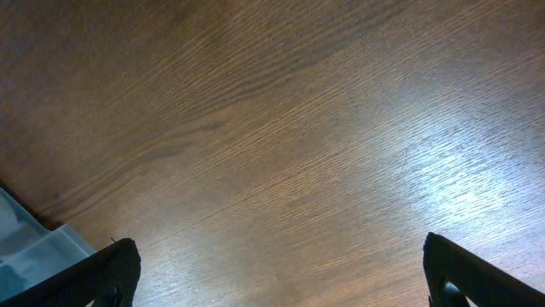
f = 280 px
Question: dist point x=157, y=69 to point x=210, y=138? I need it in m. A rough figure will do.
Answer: 0.07 m

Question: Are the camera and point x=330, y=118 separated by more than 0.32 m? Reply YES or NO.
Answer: NO

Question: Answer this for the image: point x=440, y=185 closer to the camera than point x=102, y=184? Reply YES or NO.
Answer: YES

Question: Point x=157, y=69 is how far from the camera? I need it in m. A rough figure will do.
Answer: 0.24 m

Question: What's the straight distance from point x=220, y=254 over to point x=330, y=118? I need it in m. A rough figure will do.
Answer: 0.19 m

